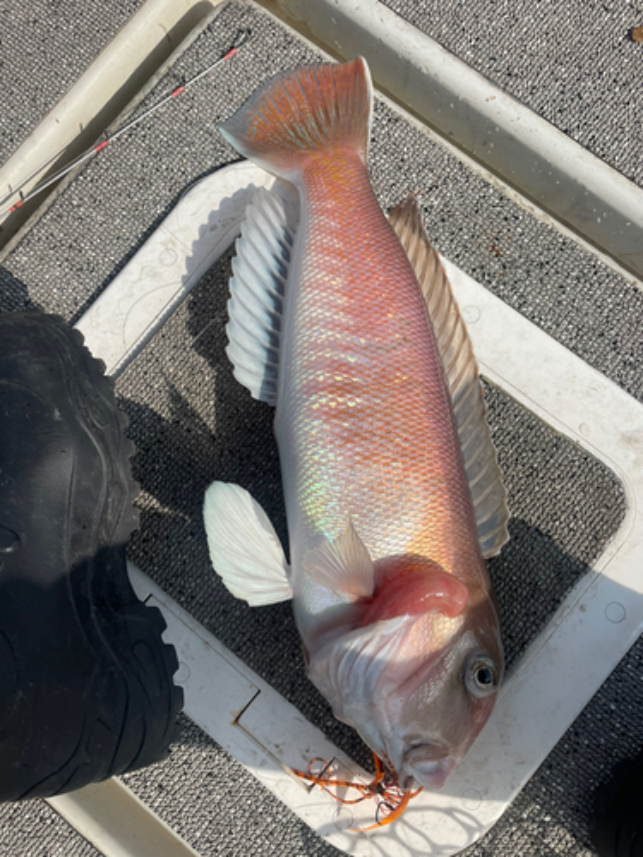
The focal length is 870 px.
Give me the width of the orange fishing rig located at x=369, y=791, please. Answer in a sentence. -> It's about 5.0 centimeters across.
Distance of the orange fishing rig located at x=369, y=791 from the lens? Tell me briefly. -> Depth: 54.1 centimeters.
